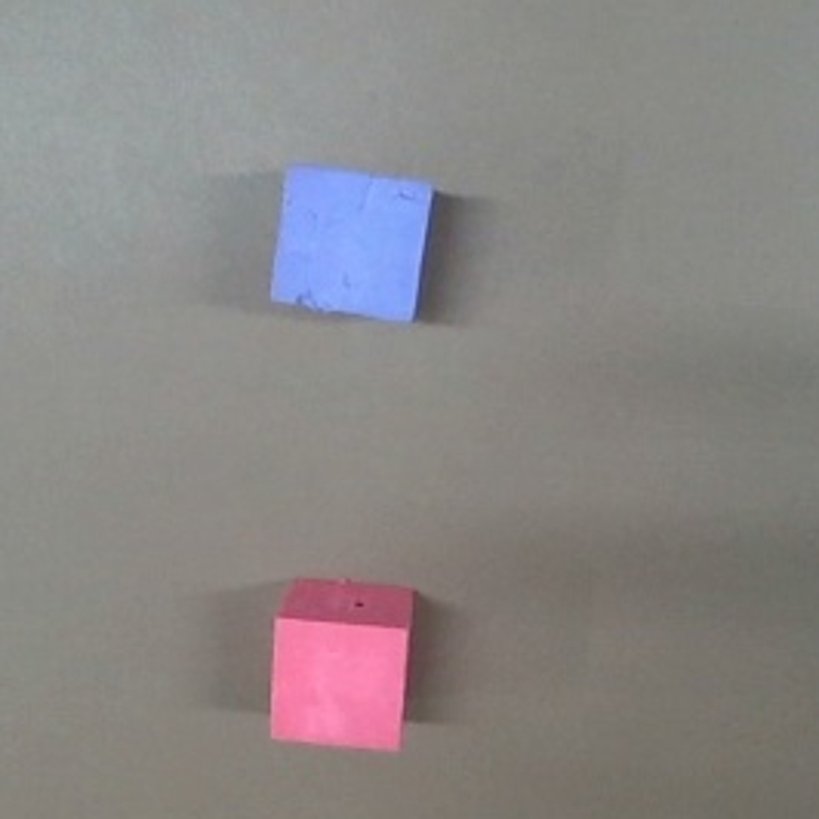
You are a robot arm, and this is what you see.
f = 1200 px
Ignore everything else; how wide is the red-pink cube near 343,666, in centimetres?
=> 6.2 centimetres wide.
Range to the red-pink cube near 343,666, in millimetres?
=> Close to 538 millimetres.
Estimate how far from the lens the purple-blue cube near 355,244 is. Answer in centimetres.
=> It's about 50.2 centimetres away.
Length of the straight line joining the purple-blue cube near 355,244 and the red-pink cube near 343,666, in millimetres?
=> They're about 187 millimetres apart.
